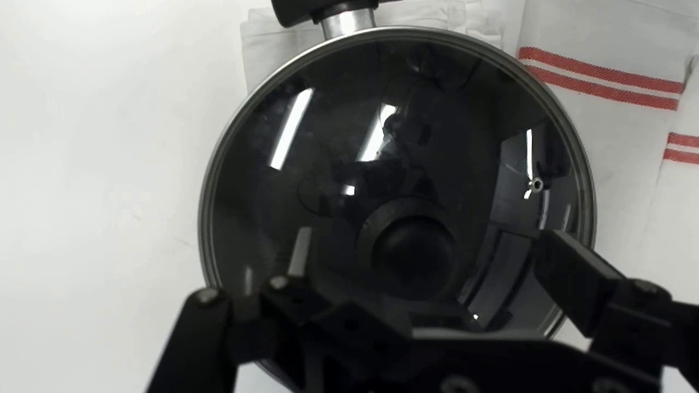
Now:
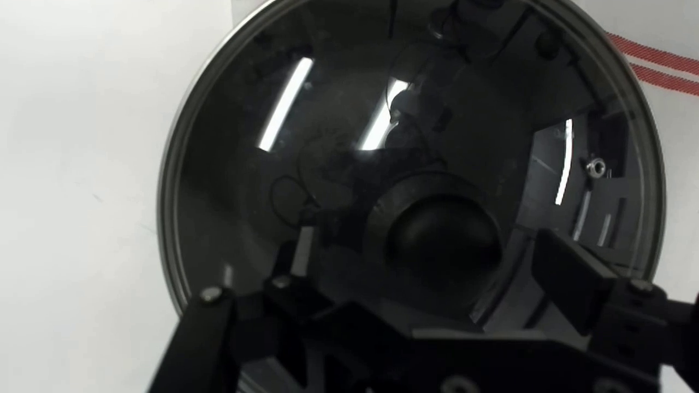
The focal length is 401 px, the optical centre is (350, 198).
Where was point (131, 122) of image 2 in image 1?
[161, 152]
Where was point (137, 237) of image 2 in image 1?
[171, 248]
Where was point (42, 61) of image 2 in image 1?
[84, 105]
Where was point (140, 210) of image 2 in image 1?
[172, 225]
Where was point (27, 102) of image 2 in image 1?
[73, 140]
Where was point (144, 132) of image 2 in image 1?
[173, 160]
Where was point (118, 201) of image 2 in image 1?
[153, 218]
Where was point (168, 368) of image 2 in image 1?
on the gripper
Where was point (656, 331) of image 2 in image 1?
on the gripper
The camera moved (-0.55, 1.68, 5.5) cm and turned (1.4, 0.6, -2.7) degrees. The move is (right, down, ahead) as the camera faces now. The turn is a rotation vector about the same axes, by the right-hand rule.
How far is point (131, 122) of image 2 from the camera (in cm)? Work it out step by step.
Match in image 1: (161, 152)
Lens distortion: small
With the camera's turn undone = (161, 152) rotated by (-1.4, -0.6, 2.7) degrees = (159, 153)
Disparity in y = 153 - 122 = 31 px
Pixels from centre = 153 - 198 = -45 px
Depth = (focal length × move down - pixels from centre × move ahead) / disparity = (401 × 1.68 - (-45) × 5.5) / 31 = (673.68 - (-247.5)) / 31 = 921.18 / 31 = 29.7 cm
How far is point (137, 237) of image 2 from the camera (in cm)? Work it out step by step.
Match in image 1: (171, 248)
Lens distortion: small
With the camera's turn undone = (171, 248) rotated by (-1.4, -0.6, 2.7) degrees = (163, 250)
Disparity in x = 163 - 137 = 26 px
Pixels from centre = 163 - 350 = -187 px
Depth = (focal length × move right - pixels from centre × move ahead) / disparity = (401 × (-0.55) - (-187) × 5.5) / 26 = (-220.55 - (-1028.5)) / 26 = 807.95 / 26 = 31.1 cm
